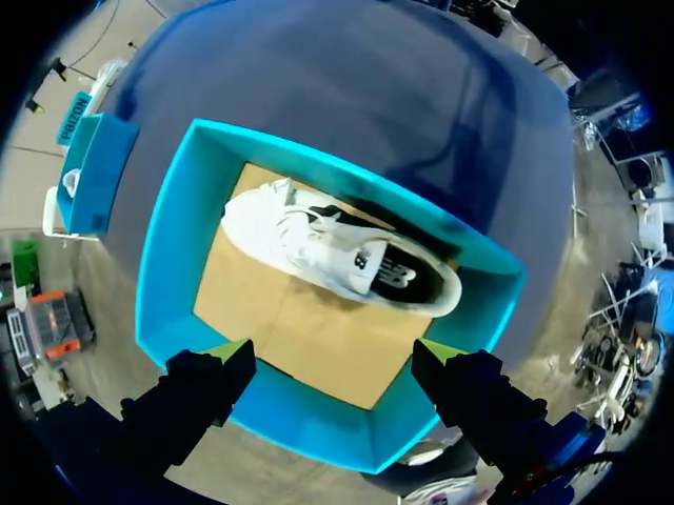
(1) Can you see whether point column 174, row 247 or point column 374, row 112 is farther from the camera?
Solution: It would be point column 374, row 112.
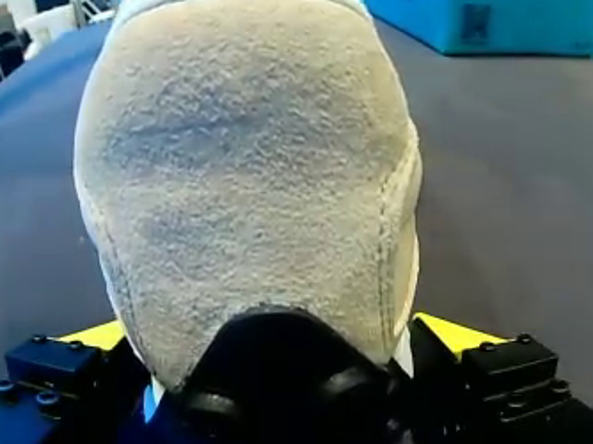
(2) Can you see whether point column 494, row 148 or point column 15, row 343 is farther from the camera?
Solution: It would be point column 494, row 148.
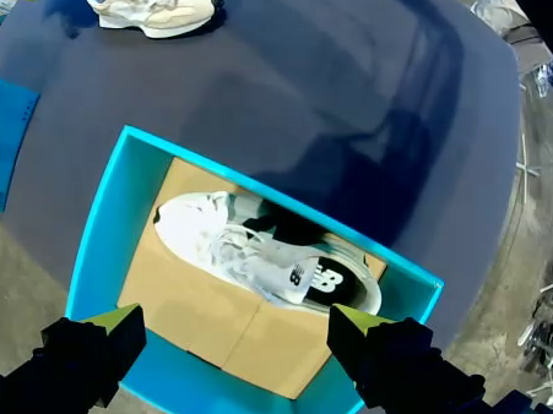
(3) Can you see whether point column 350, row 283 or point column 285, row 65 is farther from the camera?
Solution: It would be point column 285, row 65.
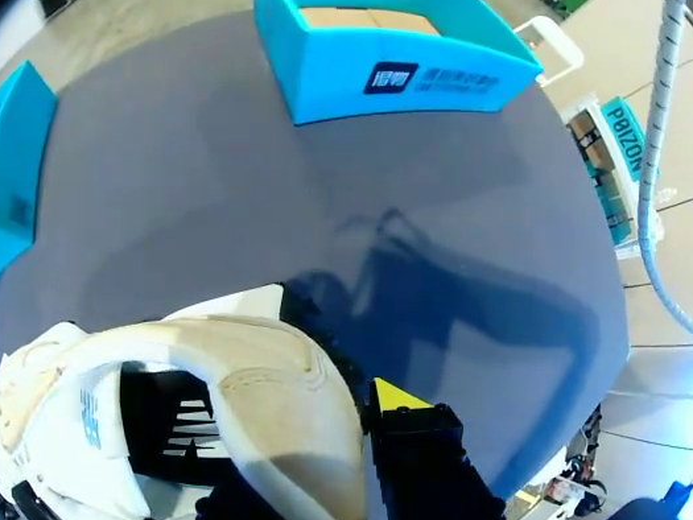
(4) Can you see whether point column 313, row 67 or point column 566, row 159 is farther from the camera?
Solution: It would be point column 566, row 159.
